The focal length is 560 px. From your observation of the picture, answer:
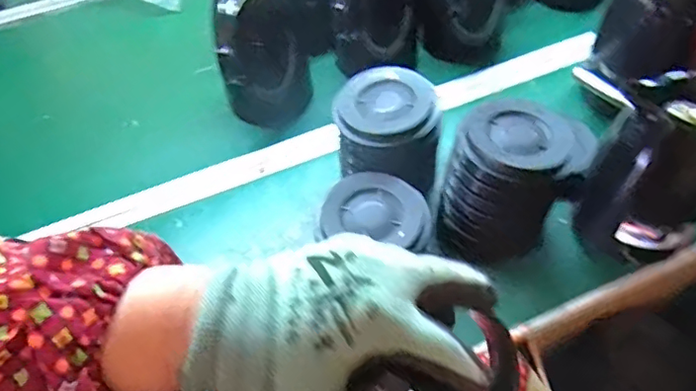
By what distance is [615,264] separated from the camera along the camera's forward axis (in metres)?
0.657

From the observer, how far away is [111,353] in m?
0.253

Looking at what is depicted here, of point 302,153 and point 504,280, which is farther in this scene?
point 302,153

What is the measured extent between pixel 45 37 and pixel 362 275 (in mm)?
923

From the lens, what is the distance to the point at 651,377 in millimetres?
725

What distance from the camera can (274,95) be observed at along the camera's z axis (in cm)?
81.5

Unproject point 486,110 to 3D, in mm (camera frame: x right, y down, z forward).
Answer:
(150, -92, 607)

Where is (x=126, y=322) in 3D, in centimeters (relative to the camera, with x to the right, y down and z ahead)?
(-10.1, 5.8, 25.7)

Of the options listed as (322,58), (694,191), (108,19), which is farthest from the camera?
(108,19)

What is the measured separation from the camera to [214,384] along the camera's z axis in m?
0.250

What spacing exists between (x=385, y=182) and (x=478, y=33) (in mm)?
357

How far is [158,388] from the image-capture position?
259 mm

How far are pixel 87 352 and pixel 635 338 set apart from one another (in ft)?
2.306

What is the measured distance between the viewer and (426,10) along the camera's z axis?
0.849m

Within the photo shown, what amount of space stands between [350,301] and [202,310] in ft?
0.228

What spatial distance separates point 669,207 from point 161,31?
0.806 metres

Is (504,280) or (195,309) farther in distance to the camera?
(504,280)

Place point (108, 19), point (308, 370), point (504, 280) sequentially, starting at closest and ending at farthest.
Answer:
point (308, 370) → point (504, 280) → point (108, 19)

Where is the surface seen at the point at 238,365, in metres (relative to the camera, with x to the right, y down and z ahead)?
(-0.048, 0.075, 0.247)

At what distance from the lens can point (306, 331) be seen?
0.238 metres

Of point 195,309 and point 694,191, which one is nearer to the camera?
point 195,309

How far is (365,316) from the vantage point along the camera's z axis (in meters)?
0.233

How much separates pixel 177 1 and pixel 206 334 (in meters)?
0.899
